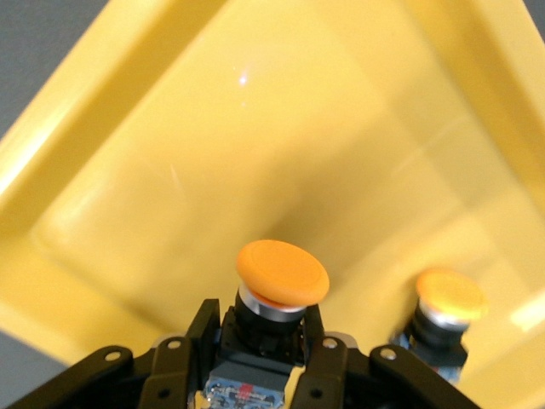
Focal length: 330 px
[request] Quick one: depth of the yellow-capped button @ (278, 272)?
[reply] 123 mm.
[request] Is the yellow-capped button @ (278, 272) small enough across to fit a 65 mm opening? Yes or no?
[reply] Yes.
